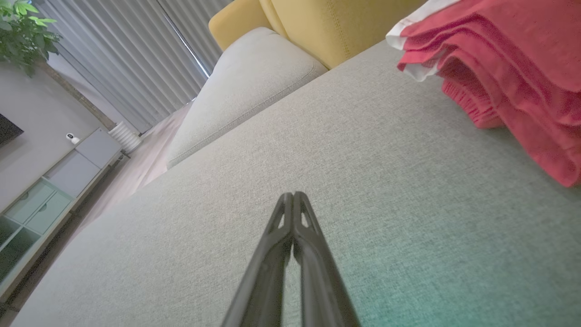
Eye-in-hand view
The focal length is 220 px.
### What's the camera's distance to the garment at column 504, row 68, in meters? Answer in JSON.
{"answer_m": 0.106}

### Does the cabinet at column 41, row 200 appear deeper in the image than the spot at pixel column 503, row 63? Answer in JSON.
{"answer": true}

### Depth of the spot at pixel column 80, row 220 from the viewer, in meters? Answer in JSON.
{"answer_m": 2.020}

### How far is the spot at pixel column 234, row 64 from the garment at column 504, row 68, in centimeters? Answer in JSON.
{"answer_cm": 112.5}

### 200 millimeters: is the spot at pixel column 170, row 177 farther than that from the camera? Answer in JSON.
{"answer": true}

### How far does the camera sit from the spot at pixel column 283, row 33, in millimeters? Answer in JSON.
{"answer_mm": 1468}

